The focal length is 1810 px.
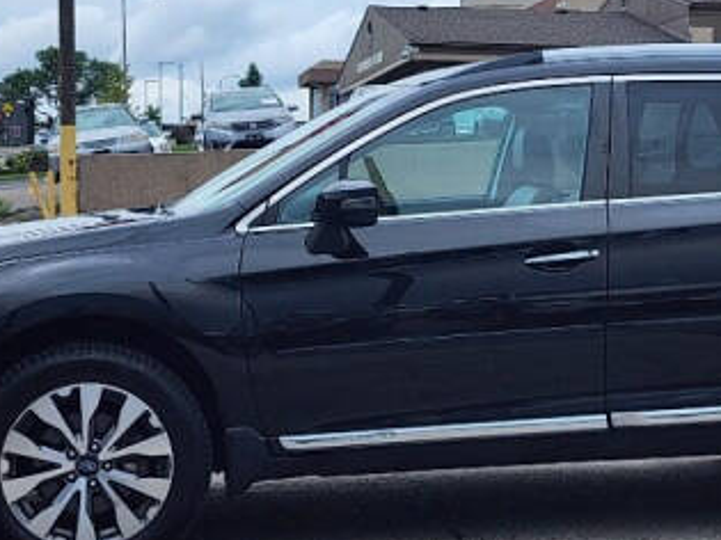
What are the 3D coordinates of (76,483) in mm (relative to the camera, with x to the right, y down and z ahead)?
(-907, 686, 5892)

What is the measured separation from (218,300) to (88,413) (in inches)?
21.6

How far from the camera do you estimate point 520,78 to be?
6414mm

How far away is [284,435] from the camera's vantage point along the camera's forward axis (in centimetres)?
602

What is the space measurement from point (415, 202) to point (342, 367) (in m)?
0.64

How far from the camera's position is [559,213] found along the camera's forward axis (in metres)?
6.18

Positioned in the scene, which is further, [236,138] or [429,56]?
[429,56]

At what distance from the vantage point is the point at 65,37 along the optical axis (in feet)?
83.6

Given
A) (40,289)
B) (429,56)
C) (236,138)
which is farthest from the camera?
(429,56)

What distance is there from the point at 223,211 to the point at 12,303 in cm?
75

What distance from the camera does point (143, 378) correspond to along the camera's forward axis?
19.3 ft

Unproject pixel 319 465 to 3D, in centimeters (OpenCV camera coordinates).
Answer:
(-14, 65, 605)

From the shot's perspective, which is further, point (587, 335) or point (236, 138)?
point (236, 138)

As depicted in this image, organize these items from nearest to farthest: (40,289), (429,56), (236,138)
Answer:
(40,289)
(236,138)
(429,56)

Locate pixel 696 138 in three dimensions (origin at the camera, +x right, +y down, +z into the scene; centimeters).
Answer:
(120, -47, 639)

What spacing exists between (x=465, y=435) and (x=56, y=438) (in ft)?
4.38

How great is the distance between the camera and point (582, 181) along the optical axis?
6275mm

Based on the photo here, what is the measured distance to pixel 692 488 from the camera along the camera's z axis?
7402mm

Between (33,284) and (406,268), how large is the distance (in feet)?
3.96

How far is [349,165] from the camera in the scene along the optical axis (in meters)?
6.25

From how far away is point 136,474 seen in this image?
5.91 metres

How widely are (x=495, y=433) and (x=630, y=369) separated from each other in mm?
518
